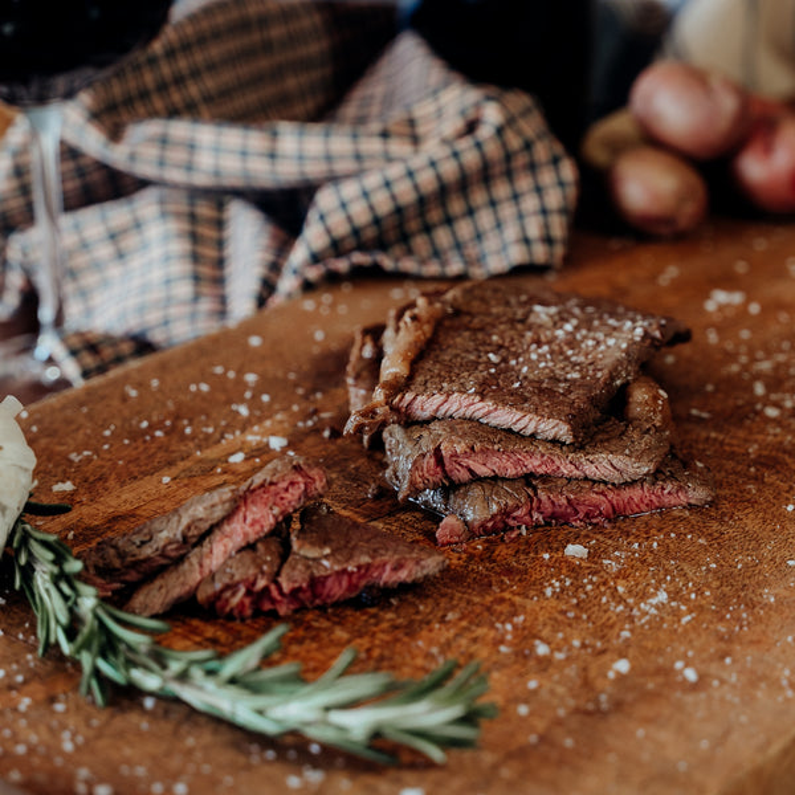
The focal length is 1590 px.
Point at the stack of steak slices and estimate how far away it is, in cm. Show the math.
Pixel: (521, 408)
Opposite edges: (346, 374), (701, 472)
Apparent span = sqrt((701 - 346)**2 + (472 - 374)**2) = 368 px
Physical span ~ 10.2 cm
Depth = focal length * physical span / apparent span = 1590 * 10.2 / 368 = 44.1 cm
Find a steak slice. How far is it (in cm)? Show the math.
Pixel: (510, 361)
Opposite edges: (380, 374), (688, 337)
Apparent span = sqrt((688 - 380)**2 + (374 - 337)**2) = 310 px
Physical span ~ 8.9 cm
Depth = focal length * physical span / apparent span = 1590 * 8.9 / 310 = 45.6 cm
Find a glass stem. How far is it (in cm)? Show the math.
Pixel: (47, 221)
Opposite edges: (47, 105), (47, 359)
Apparent span = 359 - 105 = 254 px
Physical span ~ 9.2 cm
Depth = focal length * physical span / apparent span = 1590 * 9.2 / 254 = 57.6 cm
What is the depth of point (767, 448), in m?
0.471
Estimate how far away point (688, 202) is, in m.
0.632
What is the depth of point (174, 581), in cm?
39.4
